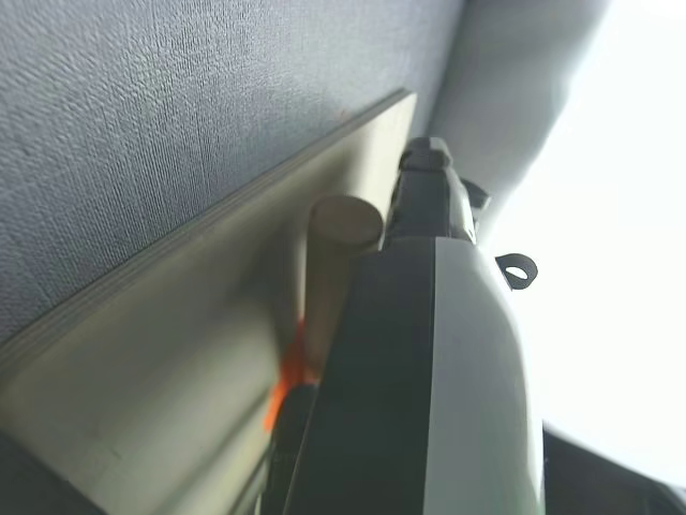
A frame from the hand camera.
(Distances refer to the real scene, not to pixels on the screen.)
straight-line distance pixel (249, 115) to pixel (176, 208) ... 3.1 cm.
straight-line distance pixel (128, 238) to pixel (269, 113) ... 5.1 cm.
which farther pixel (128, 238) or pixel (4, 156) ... Pixel (128, 238).
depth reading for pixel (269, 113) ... 9.9 cm.
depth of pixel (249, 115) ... 9.1 cm.
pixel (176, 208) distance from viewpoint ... 8.2 cm.
